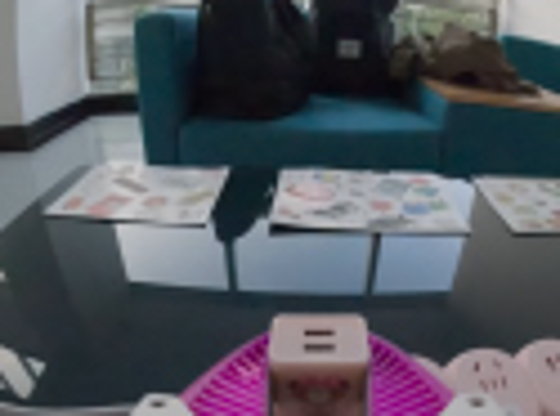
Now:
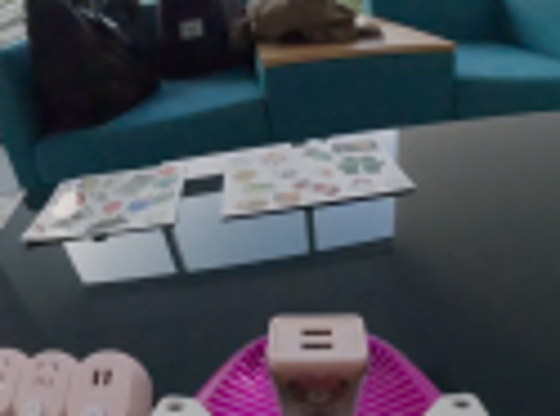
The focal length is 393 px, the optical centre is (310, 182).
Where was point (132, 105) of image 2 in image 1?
[294, 109]
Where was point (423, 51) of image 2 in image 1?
out of view
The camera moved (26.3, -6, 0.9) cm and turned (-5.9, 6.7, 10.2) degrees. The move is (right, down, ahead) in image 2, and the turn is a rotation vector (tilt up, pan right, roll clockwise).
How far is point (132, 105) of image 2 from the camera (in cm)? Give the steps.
Same point in image 1: (294, 109)
Lens distortion: too large to triangulate
Depth ~ 90.9 cm
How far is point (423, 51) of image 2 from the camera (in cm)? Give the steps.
Same point in image 1: out of view, so can't triangulate
Depth ~ 84.5 cm
